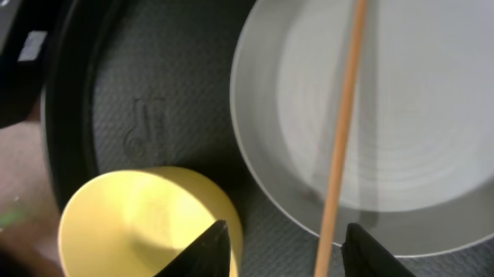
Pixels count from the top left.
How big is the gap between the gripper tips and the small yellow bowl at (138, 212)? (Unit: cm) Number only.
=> 17.2
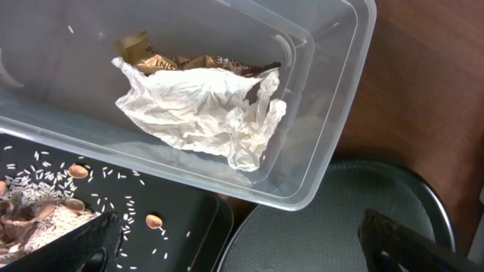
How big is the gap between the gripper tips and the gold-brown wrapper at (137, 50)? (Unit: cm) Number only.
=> 19.4
